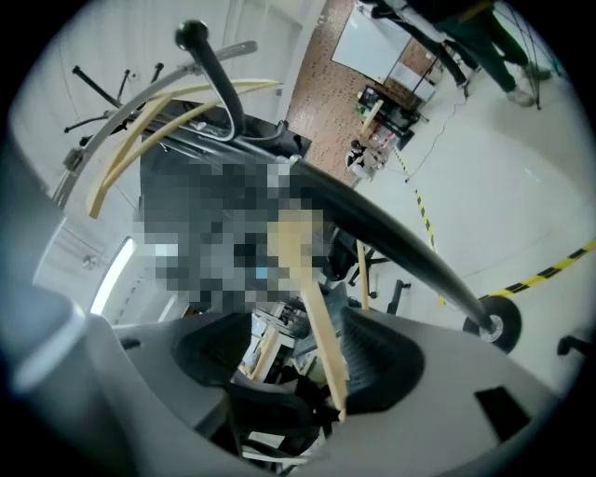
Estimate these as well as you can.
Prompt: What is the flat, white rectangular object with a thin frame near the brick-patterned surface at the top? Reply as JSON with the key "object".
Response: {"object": "whiteboard"}

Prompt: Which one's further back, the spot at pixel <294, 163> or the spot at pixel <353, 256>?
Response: The spot at pixel <353, 256>

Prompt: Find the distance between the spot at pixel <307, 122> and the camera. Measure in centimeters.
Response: 286.9 cm

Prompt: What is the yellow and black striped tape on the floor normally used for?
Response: It is normally used to mark off an area or warn people of a hazard.

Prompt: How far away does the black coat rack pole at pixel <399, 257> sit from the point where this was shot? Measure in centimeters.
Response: 15.9 cm

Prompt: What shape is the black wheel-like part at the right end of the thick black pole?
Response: Round, like a disc

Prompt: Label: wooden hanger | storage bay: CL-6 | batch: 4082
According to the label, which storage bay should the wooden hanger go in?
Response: The wooden hanger should go in storage bay CL-6.

